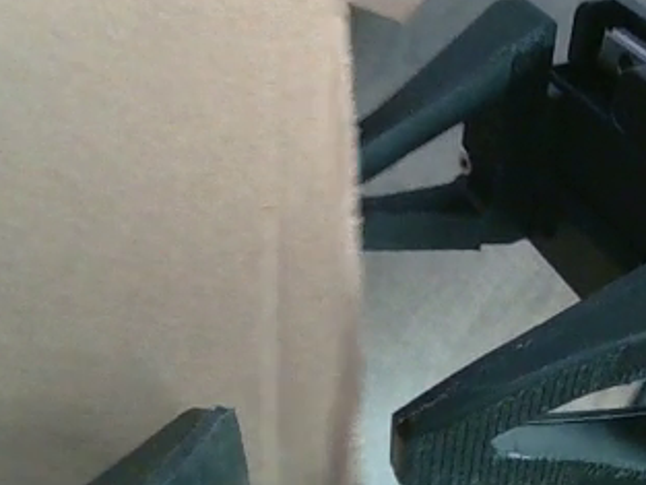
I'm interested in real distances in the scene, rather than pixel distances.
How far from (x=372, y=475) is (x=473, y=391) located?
222mm

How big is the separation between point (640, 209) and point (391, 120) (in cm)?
6.1

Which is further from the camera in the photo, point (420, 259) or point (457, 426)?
point (420, 259)

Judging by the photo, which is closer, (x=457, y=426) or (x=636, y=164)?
(x=457, y=426)

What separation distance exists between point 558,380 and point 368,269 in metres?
0.235

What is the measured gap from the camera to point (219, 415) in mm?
97

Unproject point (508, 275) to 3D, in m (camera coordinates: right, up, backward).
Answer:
(0.091, -0.017, -0.395)

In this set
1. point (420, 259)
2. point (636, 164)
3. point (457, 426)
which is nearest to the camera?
point (457, 426)

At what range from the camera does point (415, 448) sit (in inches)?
5.16

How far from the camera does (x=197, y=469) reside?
3.69 inches

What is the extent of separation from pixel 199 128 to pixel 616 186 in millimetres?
107

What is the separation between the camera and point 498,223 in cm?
20.8

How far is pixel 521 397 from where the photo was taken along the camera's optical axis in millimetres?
128

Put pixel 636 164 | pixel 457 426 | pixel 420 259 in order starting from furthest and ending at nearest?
pixel 420 259, pixel 636 164, pixel 457 426

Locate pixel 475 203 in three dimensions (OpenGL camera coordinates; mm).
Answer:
(40, 10, -207)

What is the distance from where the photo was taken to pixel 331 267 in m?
0.120

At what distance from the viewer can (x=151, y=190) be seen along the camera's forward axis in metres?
0.119

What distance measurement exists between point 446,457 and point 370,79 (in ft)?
0.913

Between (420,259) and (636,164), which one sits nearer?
(636,164)

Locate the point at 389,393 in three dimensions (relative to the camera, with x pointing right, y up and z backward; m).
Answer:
(0.029, -0.063, -0.351)

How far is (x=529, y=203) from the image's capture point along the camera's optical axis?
20.8 centimetres

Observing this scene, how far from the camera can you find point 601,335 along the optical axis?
126mm
